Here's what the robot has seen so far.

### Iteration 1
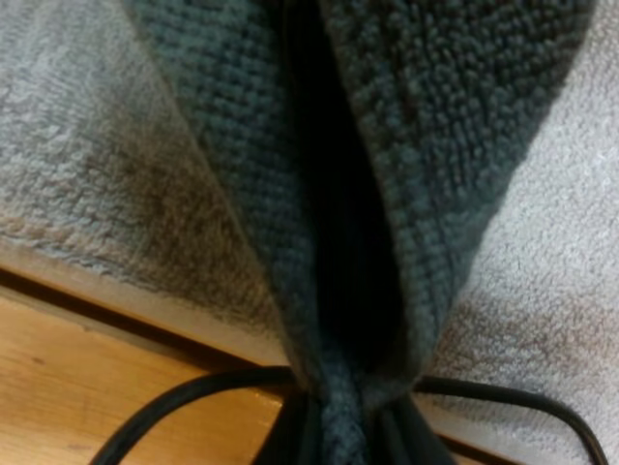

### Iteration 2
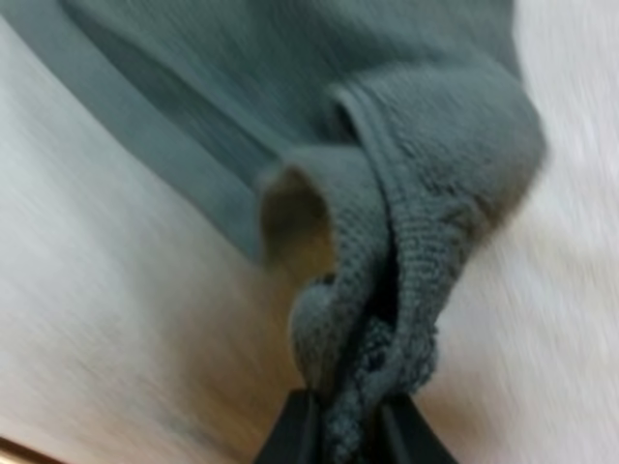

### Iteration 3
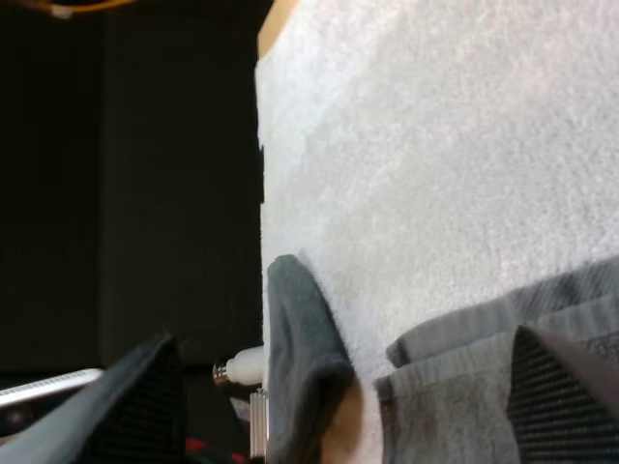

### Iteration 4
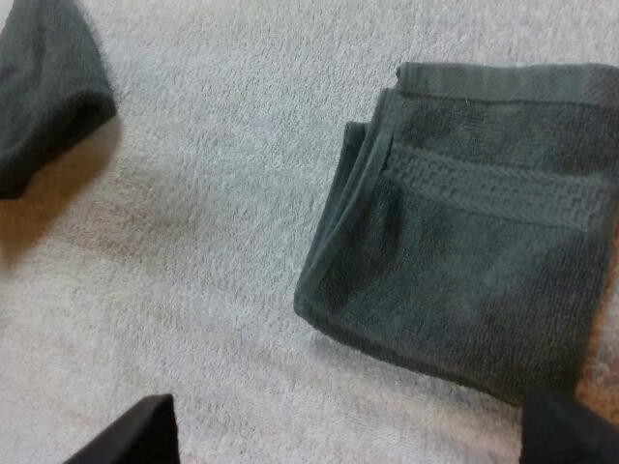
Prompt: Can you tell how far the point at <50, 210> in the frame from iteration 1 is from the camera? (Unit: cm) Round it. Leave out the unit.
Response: 14

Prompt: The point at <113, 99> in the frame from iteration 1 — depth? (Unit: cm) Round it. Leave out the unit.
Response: 14

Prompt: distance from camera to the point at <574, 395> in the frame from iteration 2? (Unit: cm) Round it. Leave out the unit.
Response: 29

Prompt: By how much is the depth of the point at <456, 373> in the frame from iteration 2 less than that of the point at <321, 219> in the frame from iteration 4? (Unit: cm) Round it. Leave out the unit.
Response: 6

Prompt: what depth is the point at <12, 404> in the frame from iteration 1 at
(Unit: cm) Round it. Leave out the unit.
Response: 16

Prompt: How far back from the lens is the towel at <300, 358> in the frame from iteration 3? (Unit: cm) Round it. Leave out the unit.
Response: 47

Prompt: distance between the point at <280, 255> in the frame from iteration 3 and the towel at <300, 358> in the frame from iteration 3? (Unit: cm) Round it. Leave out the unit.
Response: 17

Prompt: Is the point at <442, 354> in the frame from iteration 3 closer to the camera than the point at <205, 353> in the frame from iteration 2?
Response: no

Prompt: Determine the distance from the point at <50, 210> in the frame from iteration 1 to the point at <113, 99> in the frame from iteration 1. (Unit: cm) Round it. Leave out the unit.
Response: 3

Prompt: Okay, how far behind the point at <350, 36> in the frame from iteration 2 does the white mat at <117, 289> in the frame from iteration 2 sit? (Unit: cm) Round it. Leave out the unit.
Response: 8

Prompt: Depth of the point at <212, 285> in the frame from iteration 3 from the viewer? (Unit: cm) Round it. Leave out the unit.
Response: 103

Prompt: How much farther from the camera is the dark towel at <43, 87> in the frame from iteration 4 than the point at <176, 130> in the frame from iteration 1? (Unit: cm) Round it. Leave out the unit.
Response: 31

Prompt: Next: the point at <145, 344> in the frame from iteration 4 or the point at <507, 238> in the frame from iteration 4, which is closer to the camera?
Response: point at <507, 238> in the frame from iteration 4

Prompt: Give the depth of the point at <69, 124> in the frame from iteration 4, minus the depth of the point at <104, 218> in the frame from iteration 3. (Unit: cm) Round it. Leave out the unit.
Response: -54

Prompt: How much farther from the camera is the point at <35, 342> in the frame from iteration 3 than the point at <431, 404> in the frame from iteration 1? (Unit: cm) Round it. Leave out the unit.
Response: 79

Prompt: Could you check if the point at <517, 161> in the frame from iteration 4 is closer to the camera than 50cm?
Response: yes

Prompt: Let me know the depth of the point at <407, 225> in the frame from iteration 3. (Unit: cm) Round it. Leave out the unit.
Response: 37

